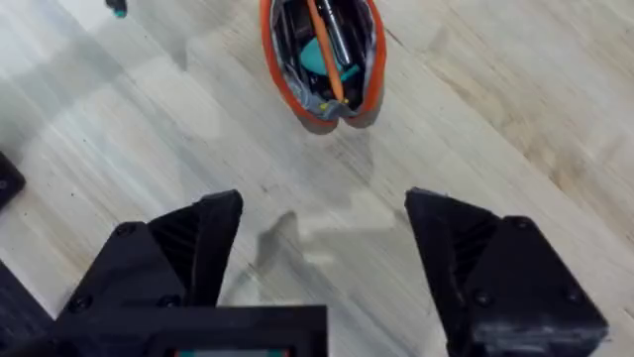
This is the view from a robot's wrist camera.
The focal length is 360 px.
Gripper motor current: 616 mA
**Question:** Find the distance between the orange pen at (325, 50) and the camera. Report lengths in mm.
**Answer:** 346 mm.

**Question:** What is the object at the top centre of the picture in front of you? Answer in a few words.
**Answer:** An orange-edged pencil case

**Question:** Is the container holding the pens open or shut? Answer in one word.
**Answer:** Open

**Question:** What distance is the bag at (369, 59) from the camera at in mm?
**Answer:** 320 mm.

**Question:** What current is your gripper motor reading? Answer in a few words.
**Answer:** 616 mA

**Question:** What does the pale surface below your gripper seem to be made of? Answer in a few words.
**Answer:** Wood or wood-look laminate

